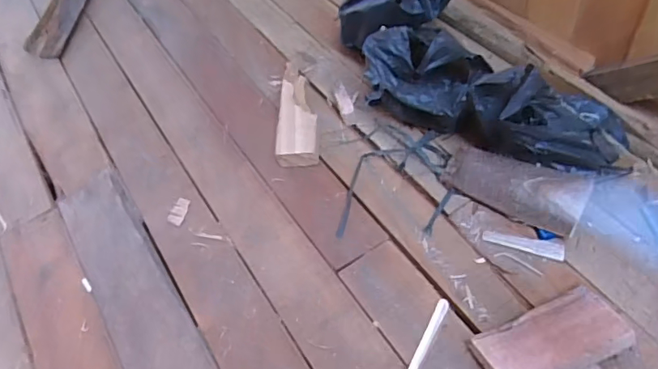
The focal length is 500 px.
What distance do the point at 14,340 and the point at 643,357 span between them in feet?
2.41

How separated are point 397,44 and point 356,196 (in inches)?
8.70

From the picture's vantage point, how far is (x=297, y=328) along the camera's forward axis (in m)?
0.60

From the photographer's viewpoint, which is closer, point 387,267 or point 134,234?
point 387,267

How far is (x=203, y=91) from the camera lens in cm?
87.2

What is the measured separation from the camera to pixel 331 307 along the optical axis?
0.61 meters

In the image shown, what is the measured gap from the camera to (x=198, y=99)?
858 millimetres

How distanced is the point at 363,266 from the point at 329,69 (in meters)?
0.38

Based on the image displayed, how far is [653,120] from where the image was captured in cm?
67.0

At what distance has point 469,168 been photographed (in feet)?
2.23

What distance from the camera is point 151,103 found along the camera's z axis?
0.86m

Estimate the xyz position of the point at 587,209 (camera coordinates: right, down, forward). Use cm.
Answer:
(32.7, 3.2, 63.0)

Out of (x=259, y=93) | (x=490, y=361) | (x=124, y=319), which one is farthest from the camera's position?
(x=259, y=93)

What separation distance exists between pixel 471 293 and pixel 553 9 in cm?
45.1

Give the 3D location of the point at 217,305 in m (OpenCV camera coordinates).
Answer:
(-0.139, 0.151, 0.624)

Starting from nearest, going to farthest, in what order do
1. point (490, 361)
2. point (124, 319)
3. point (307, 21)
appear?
1. point (490, 361)
2. point (124, 319)
3. point (307, 21)

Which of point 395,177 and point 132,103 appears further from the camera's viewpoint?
point 132,103

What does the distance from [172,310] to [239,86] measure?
16.14 inches

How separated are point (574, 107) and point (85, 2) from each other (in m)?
0.95

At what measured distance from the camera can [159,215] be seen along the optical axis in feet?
2.36

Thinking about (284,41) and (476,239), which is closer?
(476,239)

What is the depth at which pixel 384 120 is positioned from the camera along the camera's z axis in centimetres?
77.5

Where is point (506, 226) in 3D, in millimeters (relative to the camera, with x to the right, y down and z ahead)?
(227, 54, 640)
